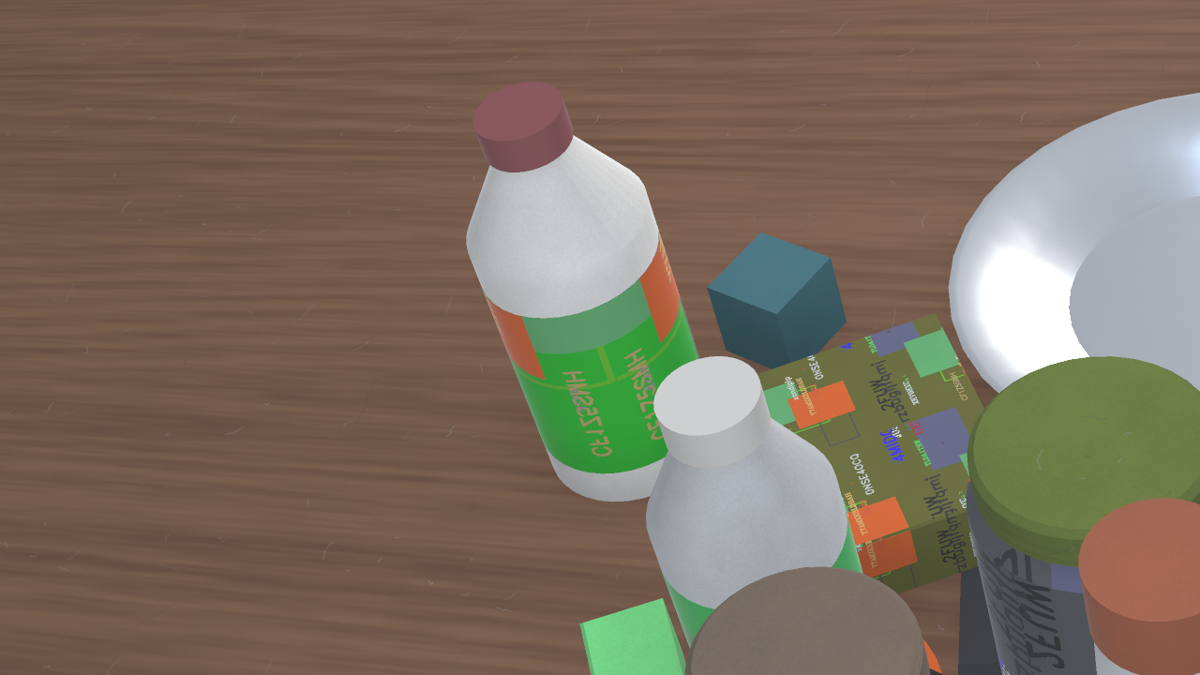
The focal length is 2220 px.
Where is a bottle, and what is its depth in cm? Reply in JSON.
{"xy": [736, 491], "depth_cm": 60.9}
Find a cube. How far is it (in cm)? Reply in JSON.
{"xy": [776, 302], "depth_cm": 79.5}
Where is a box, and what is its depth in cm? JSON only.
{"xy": [891, 444], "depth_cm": 73.3}
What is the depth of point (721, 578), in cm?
61.7
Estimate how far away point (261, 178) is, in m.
0.990
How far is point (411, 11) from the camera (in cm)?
105.7
